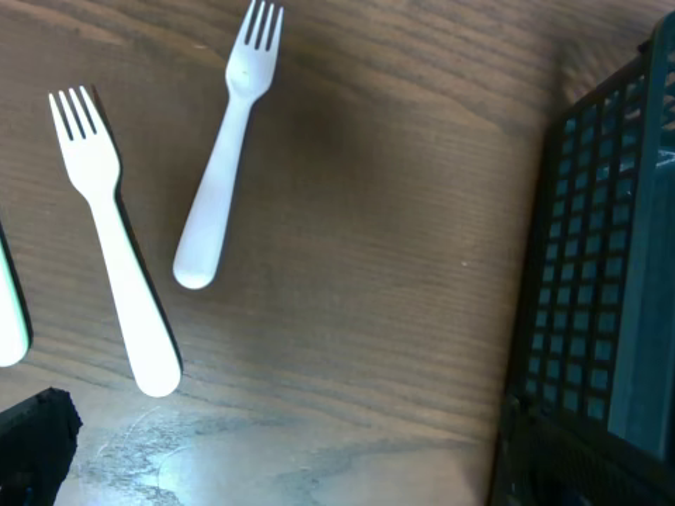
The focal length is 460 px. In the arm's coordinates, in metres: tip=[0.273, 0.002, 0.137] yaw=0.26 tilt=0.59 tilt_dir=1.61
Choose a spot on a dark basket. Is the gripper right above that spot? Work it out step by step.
Dark basket: at (620, 360)
Where the gripper would land: (240, 351)
Gap right in the picture ≈ 0.146 m
Gap up in the picture ≈ 0.004 m
Picture right, in the arm's axes = (cos(yaw), sin(yaw)) = (cos(0.26), sin(0.26)) = (0.966, 0.257)
Picture up, in the arm's axes = (-sin(yaw), cos(yaw)) = (-0.257, 0.966)
Move = gap right × picture right + gap up × picture up = 0.146 × (0.966, 0.257) + 0.004 × (-0.257, 0.966) = (0.140, 0.041) m
Goal = tip + move = (0.273, 0.002) + (0.140, 0.041) = (0.413, 0.043) m
Length of the move = √(0.140² + 0.041²) = 0.146 m
Lined up (within 0.02 m)? 0.146 ≥ 0.02, so no
